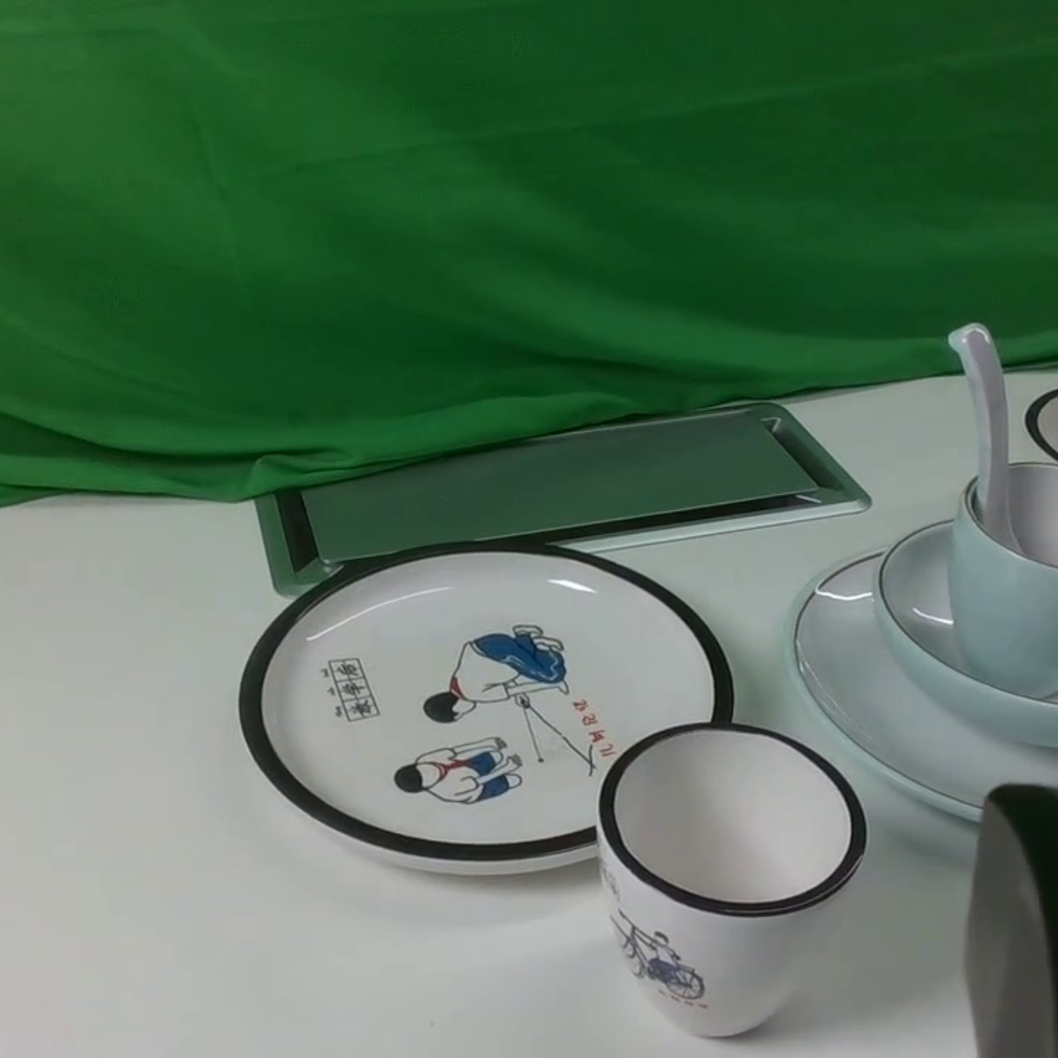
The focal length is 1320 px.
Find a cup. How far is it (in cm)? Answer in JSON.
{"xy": [728, 820], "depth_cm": 42.5}
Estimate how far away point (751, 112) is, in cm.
67.2
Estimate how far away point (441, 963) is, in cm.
43.3
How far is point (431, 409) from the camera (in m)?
0.70
